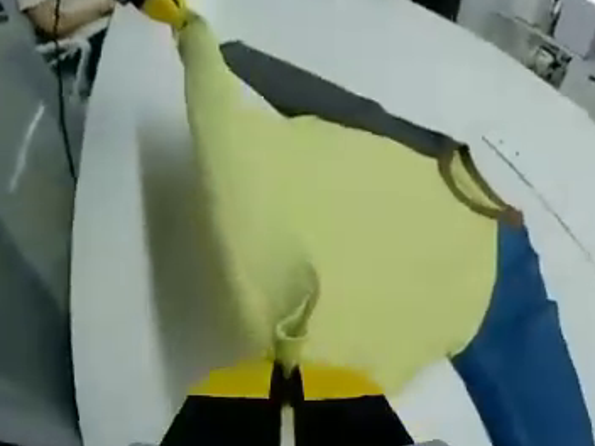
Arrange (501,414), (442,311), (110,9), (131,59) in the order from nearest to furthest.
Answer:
(501,414), (442,311), (131,59), (110,9)

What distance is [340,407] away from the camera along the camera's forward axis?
0.08 metres

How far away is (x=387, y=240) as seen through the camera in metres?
0.33

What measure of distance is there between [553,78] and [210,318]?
12.751 feet

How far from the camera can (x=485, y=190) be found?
0.40 m

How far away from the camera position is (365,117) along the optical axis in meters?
0.48

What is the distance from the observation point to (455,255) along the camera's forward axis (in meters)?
0.33

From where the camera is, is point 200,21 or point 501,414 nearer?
point 501,414

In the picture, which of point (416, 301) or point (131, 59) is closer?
point (416, 301)

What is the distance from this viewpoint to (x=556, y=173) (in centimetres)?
47.8

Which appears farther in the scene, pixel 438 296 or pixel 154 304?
pixel 438 296

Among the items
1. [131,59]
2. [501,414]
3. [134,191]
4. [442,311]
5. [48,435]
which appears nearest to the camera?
[48,435]

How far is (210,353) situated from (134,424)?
0.08m

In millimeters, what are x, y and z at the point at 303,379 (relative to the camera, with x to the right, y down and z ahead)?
(2, 47, 100)

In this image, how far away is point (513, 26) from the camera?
2281mm

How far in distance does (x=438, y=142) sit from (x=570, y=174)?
287 millimetres

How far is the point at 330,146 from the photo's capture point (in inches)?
16.39

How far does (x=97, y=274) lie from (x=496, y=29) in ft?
10.64

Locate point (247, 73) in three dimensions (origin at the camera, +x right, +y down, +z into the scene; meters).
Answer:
(-0.079, -0.239, 0.534)

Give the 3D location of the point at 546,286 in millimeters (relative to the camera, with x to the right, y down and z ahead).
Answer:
(271, 72, 317)

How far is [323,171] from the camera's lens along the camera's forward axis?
38.4 cm

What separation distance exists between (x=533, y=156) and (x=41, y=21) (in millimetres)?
1516

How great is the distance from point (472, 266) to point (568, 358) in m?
0.14
